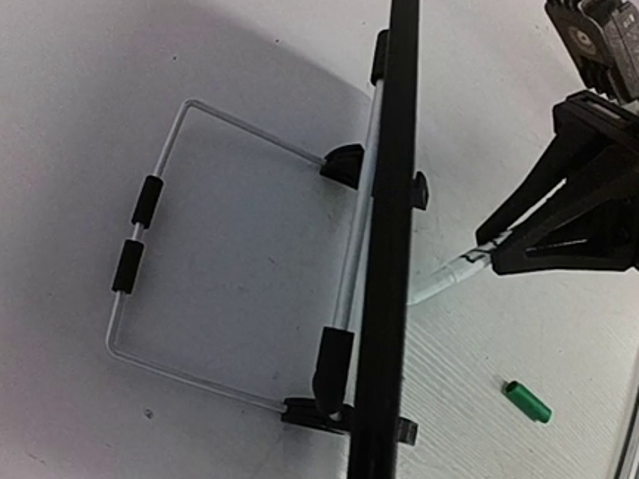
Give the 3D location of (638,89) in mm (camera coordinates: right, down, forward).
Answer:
(130, -65, 173)

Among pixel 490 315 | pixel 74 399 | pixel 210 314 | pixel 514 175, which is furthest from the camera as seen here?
pixel 514 175

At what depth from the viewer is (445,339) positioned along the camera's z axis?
0.319 m

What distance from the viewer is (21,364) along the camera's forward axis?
20.8 cm

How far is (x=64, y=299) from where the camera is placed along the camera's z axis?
22.8 cm

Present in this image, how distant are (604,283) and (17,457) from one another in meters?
0.477

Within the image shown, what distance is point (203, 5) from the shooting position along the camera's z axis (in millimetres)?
335

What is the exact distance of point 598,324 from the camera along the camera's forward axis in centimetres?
39.8

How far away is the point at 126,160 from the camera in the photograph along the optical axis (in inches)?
10.61

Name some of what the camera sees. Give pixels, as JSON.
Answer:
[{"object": "wire stand", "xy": [169, 244]}]

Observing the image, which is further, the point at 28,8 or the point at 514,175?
the point at 514,175

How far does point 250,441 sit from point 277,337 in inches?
2.30

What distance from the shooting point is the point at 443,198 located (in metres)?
0.364

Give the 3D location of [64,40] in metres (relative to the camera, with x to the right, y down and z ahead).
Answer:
(-0.164, -0.127, 0.278)

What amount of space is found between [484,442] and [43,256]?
0.289m

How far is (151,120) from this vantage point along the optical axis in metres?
0.285

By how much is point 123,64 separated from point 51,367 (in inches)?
7.32

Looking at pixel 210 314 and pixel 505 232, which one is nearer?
pixel 505 232
